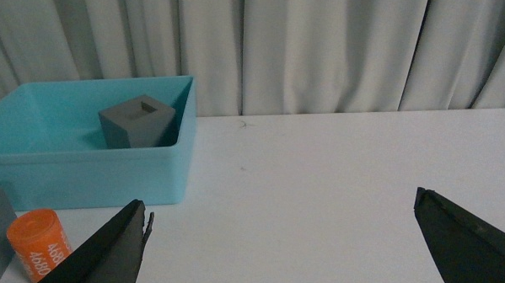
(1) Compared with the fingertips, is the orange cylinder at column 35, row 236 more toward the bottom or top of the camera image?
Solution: The orange cylinder at column 35, row 236 is closer to the bottom edge than the fingertips.
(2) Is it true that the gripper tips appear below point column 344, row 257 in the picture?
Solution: No.
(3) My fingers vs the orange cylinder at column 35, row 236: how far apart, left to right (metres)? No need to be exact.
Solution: It's 0.21 metres left.
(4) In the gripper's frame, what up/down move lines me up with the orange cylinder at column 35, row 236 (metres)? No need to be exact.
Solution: It's 0.19 metres down in the gripper's frame.
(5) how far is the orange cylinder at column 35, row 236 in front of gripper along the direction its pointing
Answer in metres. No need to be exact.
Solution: 0.15 metres forward.
